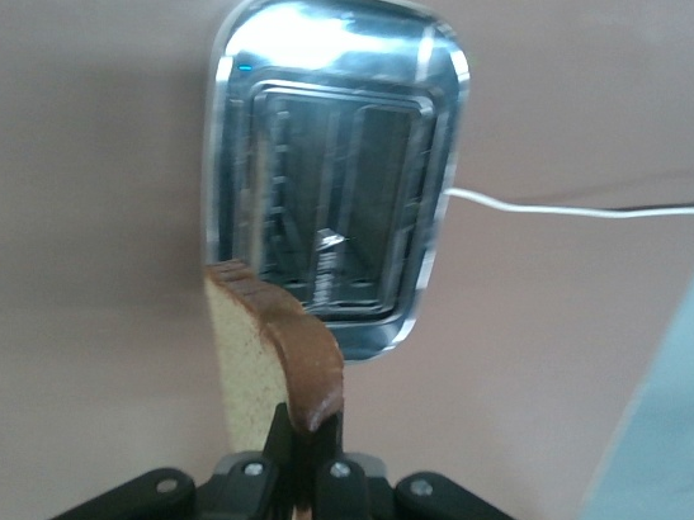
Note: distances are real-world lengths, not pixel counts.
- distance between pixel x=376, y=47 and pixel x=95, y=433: 52.2 cm.
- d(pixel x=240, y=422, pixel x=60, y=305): 35.3 cm.
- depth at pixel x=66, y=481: 57.6 cm.
